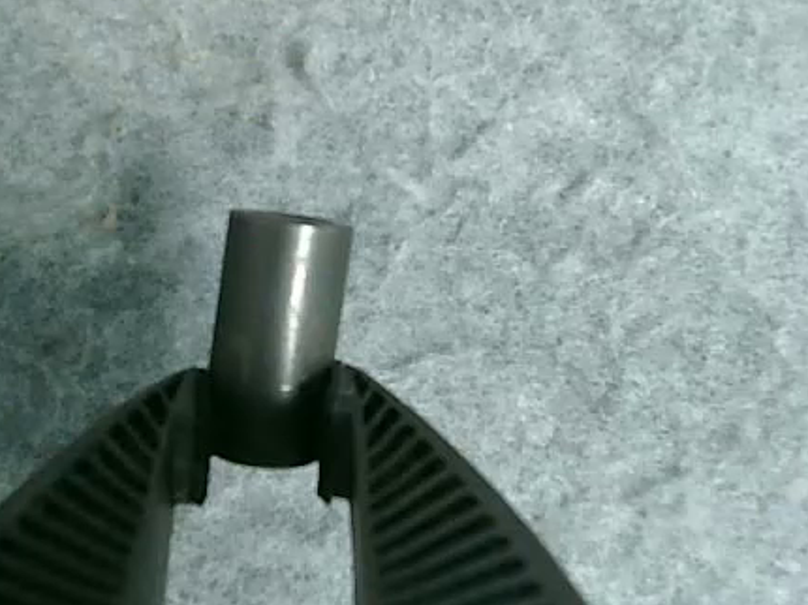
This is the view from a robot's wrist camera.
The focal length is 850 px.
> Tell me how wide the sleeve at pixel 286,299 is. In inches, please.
0.7 in
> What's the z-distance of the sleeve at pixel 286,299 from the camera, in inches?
4.8 in
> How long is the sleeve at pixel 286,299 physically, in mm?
37 mm
